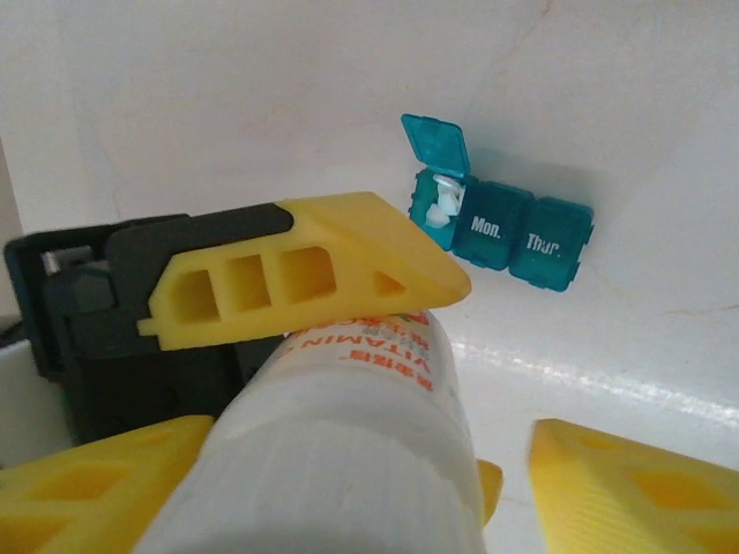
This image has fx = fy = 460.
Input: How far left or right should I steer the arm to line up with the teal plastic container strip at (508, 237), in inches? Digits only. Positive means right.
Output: +2.5
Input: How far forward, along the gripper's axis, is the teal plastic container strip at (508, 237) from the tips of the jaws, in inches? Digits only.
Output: 5.2
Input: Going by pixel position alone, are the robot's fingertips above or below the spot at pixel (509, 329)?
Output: below
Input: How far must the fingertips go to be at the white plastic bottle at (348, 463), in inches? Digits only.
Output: 1.9
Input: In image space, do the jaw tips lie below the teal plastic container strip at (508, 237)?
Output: yes
